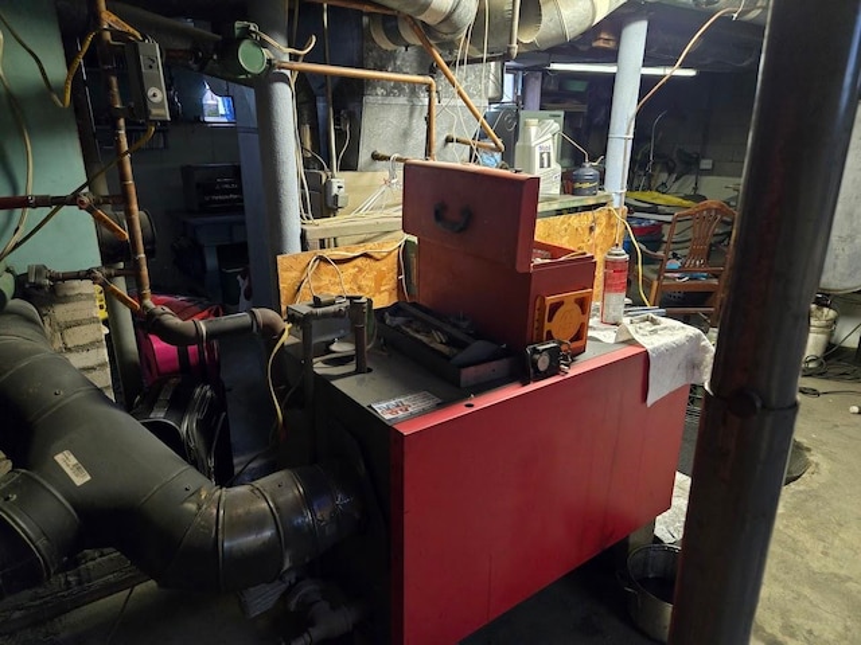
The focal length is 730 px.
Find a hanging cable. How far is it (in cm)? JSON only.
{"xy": [85, 184], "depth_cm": 179.6}
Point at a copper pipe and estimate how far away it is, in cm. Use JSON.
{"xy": [374, 75], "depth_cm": 228.6}
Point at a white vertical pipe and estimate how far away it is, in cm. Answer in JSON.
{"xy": [624, 106], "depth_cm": 329.0}
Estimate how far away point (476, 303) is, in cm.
181.2
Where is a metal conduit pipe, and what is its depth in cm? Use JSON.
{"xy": [455, 83], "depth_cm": 256.7}
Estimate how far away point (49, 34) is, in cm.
181.7
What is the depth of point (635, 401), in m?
1.862
